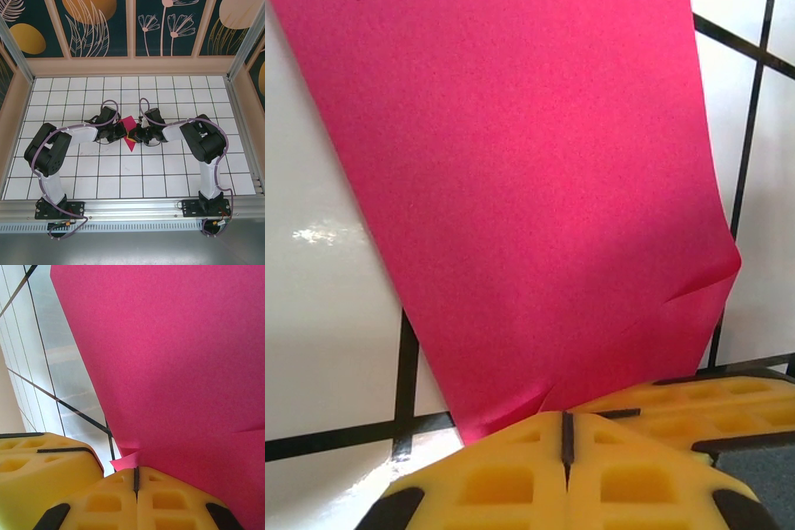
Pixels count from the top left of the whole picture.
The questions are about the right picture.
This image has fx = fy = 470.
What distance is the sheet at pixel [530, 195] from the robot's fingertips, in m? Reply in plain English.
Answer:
The distance separating the sheet at pixel [530, 195] from the fingertips is 0.051 m.
